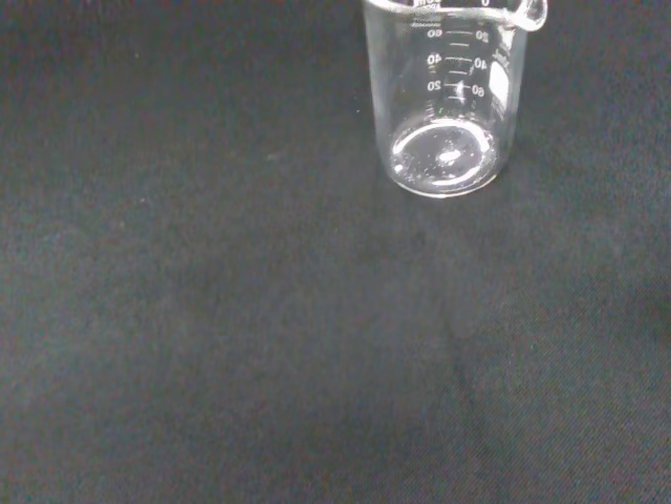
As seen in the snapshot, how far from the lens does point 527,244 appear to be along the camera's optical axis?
0.735ft

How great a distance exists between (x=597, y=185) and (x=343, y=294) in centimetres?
10.2

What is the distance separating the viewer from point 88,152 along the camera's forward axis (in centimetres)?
27.9

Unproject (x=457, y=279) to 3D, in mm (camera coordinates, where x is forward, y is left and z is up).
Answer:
(218, -41, -9)

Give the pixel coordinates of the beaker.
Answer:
(446,101)

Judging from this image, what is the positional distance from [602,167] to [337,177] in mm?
100

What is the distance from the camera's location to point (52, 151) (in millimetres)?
282

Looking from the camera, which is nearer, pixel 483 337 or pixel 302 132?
pixel 483 337

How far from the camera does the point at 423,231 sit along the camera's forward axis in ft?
0.764

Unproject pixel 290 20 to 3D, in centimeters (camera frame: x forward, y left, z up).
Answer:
(32.3, 2.4, 11.7)

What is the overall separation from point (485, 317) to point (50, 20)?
0.938ft

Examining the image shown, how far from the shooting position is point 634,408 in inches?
7.29

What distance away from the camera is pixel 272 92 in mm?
290

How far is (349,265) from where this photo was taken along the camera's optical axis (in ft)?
0.745

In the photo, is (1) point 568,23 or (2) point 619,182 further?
(1) point 568,23

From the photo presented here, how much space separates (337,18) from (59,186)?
154 millimetres

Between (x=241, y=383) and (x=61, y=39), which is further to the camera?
(x=61, y=39)

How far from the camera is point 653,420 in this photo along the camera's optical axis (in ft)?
0.599
